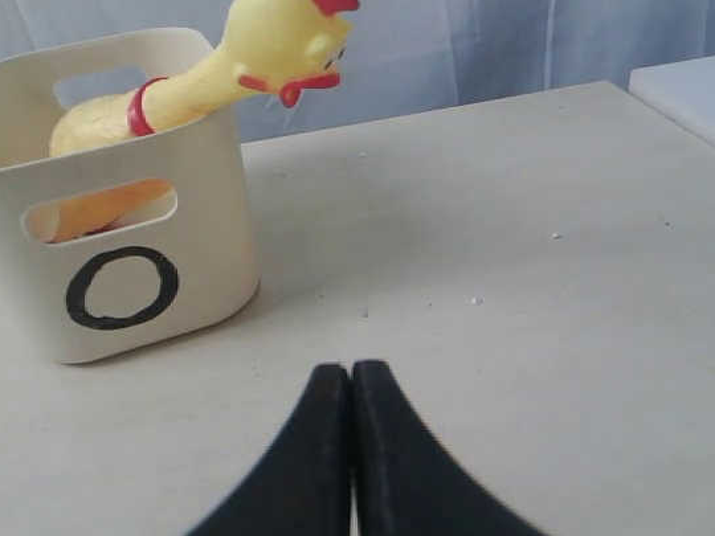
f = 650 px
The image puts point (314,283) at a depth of 0.462 m.
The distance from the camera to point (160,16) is 0.708 m.
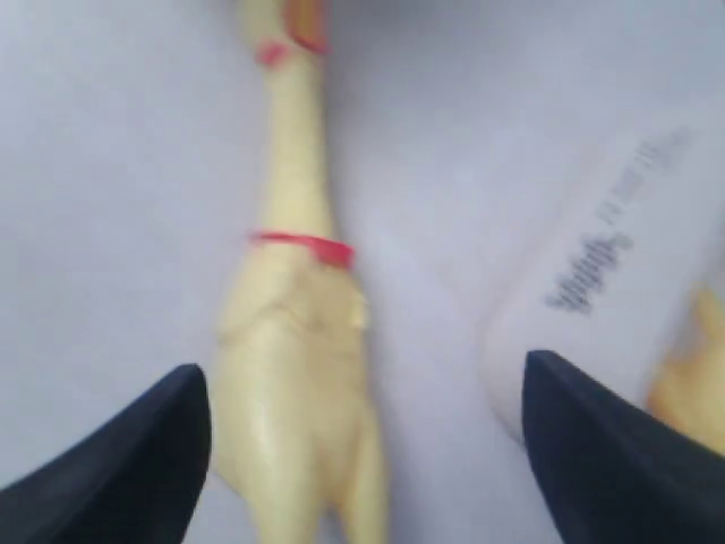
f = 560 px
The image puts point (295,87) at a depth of 0.292 m.
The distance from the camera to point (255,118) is 0.313 m.
